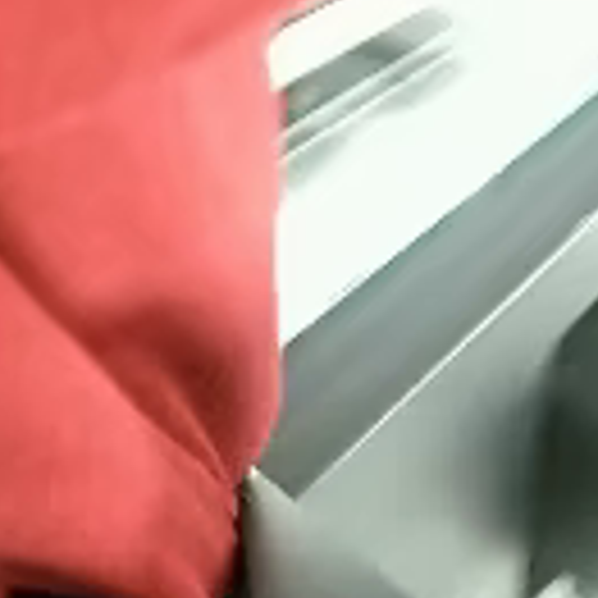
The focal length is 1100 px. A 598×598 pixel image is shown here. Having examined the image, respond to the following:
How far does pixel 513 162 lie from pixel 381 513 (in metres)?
0.115

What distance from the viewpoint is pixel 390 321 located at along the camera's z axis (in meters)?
0.285

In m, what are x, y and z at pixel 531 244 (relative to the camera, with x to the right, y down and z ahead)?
(0.065, -0.015, 0.313)

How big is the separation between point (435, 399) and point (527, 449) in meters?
0.092

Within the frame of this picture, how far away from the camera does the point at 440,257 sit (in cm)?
30.2

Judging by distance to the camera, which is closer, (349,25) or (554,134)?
(349,25)

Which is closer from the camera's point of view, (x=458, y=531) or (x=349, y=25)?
(x=349, y=25)

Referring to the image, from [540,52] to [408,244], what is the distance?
7.3 cm

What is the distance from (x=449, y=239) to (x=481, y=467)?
0.076 metres

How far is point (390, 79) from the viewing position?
26.5cm

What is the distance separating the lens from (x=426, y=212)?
30.5 centimetres

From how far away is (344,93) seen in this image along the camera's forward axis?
0.825 ft

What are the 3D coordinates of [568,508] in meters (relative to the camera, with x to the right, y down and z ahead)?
(0.095, 0.075, 0.398)

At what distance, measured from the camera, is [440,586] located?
0.354 metres

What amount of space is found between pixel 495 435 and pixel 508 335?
0.042 meters

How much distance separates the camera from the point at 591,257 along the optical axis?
33.9 centimetres

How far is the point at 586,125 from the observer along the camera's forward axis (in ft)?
1.162

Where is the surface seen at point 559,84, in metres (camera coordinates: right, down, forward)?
(0.079, -0.065, 0.343)

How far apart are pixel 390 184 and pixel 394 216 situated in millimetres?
11

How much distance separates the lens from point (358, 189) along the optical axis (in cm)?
27.3
